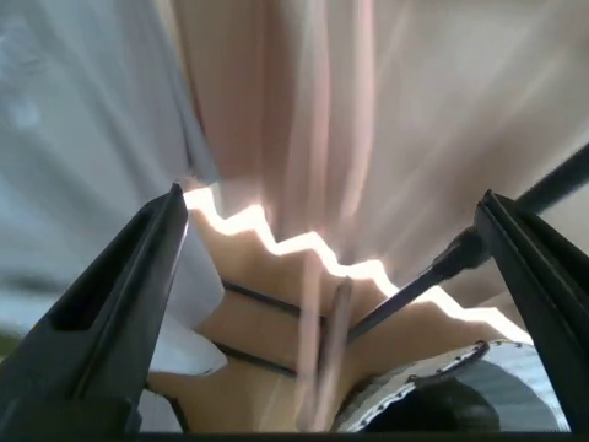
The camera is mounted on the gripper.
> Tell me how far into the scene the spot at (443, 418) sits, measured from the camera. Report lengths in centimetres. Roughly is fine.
94 cm
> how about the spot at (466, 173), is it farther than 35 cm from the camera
yes
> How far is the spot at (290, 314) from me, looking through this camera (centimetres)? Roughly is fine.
103 cm
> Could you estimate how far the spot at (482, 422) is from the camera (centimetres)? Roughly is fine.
89 cm
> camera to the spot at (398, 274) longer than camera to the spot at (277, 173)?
yes
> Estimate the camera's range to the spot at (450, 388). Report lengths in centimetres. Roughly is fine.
90 cm
